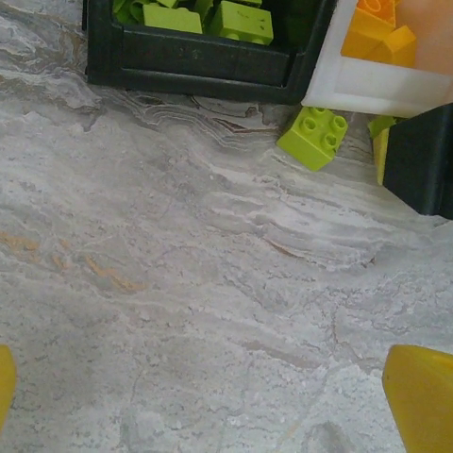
In the tool frame, the green lego at (313, 137) is offset from the fingertips by 3 in right, 1 in up and 6 in forward.
To line the gripper up with the black container at (198, 61) in its own frame, it must move 3 in up.
In the pointing direction, the distance still to close between the jaws and the black container at (198, 61) is 5 in.
